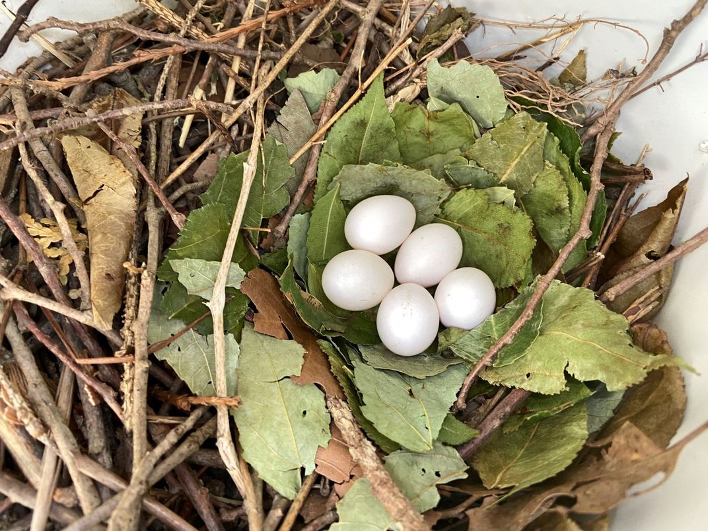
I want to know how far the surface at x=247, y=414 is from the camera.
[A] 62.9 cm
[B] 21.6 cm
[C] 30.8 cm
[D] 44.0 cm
[B]
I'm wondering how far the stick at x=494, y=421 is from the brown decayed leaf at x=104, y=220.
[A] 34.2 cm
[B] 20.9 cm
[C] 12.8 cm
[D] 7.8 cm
[C]
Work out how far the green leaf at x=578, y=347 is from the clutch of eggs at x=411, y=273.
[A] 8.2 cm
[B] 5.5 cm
[B]
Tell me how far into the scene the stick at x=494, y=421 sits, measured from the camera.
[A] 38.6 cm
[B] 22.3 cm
[B]
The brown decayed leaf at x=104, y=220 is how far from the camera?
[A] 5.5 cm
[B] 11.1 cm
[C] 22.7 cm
[C]
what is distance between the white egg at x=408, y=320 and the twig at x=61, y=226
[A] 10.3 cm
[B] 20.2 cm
[A]
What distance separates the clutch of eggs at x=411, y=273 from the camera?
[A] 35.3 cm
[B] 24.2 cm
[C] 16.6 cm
[B]
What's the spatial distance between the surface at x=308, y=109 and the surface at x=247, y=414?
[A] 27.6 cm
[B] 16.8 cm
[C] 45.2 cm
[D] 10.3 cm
[D]
